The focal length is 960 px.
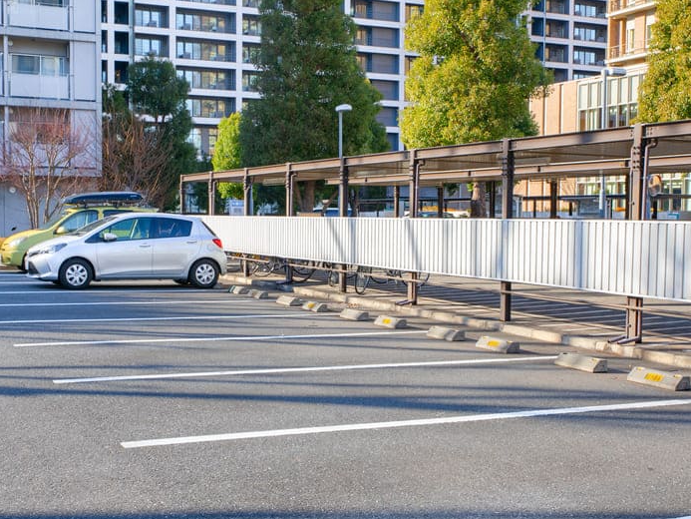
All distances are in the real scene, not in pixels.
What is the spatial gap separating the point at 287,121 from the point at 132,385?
108 ft

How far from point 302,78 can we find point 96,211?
63.1 ft

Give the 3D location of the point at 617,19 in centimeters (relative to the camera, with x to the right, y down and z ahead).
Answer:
(1824, -1606, 6448)

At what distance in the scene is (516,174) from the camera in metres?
20.5

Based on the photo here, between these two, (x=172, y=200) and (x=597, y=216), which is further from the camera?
(x=172, y=200)

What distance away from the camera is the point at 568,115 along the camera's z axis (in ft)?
221

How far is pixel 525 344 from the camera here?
38.4ft

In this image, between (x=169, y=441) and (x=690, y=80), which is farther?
(x=690, y=80)

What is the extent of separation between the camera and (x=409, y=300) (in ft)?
51.8

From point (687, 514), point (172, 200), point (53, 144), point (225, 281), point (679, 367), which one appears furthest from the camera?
point (172, 200)

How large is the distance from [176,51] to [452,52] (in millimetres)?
51910

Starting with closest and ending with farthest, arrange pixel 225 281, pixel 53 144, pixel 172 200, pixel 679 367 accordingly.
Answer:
pixel 679 367 < pixel 225 281 < pixel 53 144 < pixel 172 200

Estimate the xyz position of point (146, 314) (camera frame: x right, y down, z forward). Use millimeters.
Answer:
(-3024, 841, 14536)

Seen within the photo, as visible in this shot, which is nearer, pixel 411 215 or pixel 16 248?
pixel 411 215

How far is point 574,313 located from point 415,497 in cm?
985

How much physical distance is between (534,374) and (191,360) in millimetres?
3572

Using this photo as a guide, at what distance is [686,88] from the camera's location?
984 inches

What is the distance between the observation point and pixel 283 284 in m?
20.3

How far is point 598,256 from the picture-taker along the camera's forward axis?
11258 mm

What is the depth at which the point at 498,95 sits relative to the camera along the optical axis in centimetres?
3194

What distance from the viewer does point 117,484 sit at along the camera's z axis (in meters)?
5.51

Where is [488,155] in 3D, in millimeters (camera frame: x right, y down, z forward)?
(2343, -1710, 15773)

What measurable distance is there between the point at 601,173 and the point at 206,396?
1322cm
